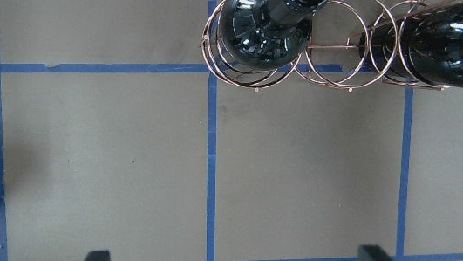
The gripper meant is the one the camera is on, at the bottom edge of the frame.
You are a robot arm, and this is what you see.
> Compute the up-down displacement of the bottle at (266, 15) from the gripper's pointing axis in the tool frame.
4.3 inches up.
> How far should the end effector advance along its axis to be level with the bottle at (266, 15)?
4.7 inches.
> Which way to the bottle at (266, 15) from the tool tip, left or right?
Right.
